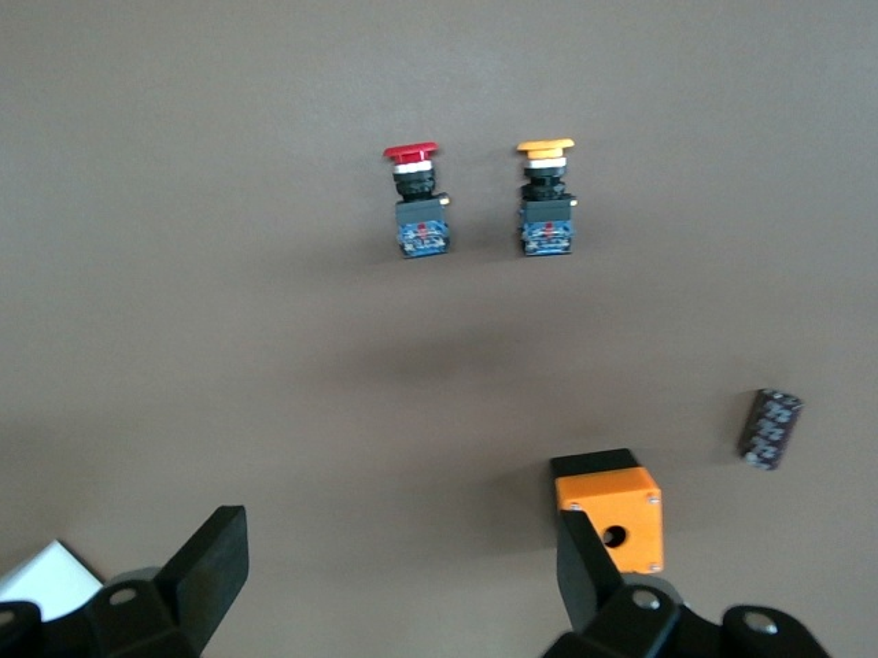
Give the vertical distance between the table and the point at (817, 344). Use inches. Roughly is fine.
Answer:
0
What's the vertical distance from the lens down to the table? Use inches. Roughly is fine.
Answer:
16
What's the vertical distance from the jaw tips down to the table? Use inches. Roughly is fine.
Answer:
11
